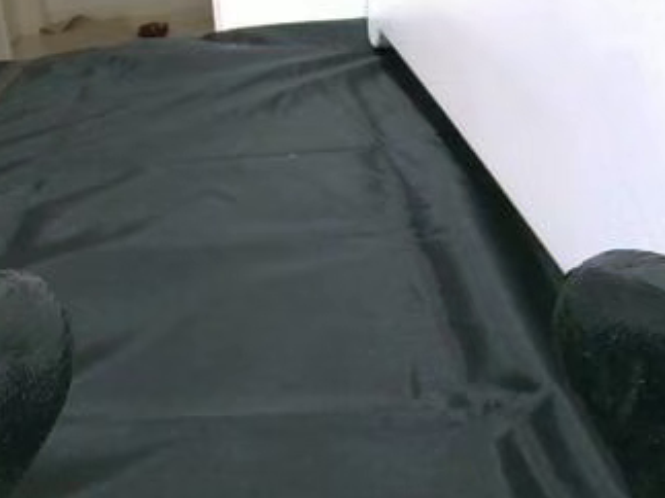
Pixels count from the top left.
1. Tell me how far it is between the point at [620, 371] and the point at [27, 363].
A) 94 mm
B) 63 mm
B
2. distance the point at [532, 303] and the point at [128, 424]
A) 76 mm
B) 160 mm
B
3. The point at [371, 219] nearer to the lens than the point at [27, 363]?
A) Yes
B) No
B
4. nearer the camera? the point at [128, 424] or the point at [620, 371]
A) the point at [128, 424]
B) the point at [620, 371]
B
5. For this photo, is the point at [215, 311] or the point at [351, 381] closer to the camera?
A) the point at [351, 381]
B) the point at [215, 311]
A
